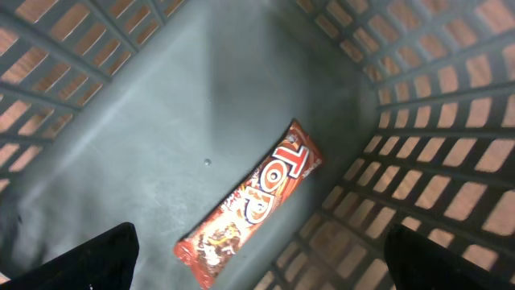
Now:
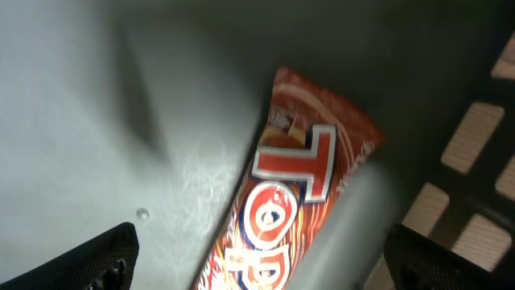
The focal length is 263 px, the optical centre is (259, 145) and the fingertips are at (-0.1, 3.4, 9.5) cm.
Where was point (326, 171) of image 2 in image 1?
[301, 164]
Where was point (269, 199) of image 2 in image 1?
[276, 167]
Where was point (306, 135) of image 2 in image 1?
[298, 147]
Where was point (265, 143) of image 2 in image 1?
[282, 145]
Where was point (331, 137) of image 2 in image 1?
[307, 151]
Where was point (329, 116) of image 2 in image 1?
[307, 145]
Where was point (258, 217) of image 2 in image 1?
[269, 174]
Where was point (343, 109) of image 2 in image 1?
[312, 145]
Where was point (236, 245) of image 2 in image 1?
[254, 185]
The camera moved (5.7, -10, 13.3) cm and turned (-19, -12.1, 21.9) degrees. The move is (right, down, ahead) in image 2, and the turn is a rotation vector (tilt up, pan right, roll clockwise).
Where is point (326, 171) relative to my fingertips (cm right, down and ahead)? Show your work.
Match in image 1: (301, 164)
Lens distortion: small
With the camera's turn undone = (301, 164) rotated by (19, 12.1, -21.9) degrees = (350, 45)
Shift in y = 45 - 171 = -126 px
Pixels from centre = 45 - 145 = -100 px
Depth = (focal length · move down - pixels from centre · move ahead) / shift = (263 · (-10) - (-100) · 13.3) / (-126) = (-2630 - (-1330)) / (-126) = -1300 / (-126) = 10.3 cm
Right of the camera = (x - centre x) · depth / focal length = (326 - 259) · 10.3 / 263 = 2.6 cm
Down from the camera = (y - centre y) · depth / focal length = (171 - 145) · 10.3 / 263 = 1.0 cm
Offset = (right, down, depth) - fingertips = (2.6, 1.0, 10.3) - (-0.1, 3.4, 9.5) = (2.7, -2.4, 0.8) cm
Between the fingers? no
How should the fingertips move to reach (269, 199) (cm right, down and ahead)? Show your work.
Match in image 1: (276, 167)
Lens distortion: small
With the camera's turn undone = (276, 167) rotated by (19, 12.1, -21.9) degrees = (324, 59)
Shift in y = 59 - 199 = -140 px
Pixels from centre = 59 - 145 = -86 px
Depth = (focal length · move down - pixels from centre · move ahead) / shift = (263 · (-10) - (-86) · 13.3) / (-140) = (-2630 - (-1143.8)) / (-140) = -1486.2 / (-140) = 10.6 cm
Right of the camera = (x - centre x) · depth / focal length = (269 - 259) · 10.6 / 263 = 0.4 cm
Down from the camera = (y - centre y) · depth / focal length = (199 - 145) · 10.6 / 263 = 2.2 cm
Offset = (right, down, depth) - fingertips = (0.4, 2.2, 10.6) - (-0.1, 3.4, 9.5) = (0.5, -1.2, 1.1) cm
Between the fingers? maybe
